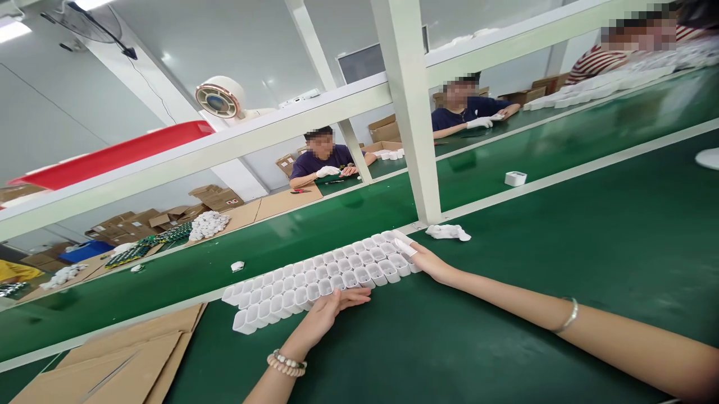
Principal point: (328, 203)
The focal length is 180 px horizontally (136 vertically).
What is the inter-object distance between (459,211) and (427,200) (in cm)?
15.4

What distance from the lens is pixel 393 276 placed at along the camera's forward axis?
1.207 ft

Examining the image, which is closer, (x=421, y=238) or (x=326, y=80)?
(x=421, y=238)

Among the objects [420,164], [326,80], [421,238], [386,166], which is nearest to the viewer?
[420,164]

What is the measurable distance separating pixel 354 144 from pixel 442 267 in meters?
0.634

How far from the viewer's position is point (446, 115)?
1270 millimetres

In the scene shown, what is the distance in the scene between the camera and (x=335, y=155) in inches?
46.93

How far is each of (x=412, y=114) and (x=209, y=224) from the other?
1078mm

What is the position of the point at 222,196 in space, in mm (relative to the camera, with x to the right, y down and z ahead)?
(-2184, -190, 3674)

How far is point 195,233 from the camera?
0.922 metres

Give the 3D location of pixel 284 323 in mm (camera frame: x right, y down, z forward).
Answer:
(-95, 344, 383)

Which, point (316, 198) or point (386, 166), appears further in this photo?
point (386, 166)

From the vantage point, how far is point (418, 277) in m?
0.364

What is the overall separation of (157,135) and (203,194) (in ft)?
13.429

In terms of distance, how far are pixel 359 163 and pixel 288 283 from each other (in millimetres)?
660

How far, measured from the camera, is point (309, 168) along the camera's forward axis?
1185mm

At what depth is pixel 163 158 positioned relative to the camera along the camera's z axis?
0.974ft

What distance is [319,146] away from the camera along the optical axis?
105.6 centimetres

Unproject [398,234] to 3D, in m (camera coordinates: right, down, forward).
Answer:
(0.168, 0.099, 0.427)

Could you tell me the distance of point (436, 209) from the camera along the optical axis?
449mm

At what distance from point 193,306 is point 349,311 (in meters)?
0.440

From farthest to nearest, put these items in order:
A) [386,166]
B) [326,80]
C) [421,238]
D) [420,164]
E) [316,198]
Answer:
[386,166] → [316,198] → [326,80] → [421,238] → [420,164]
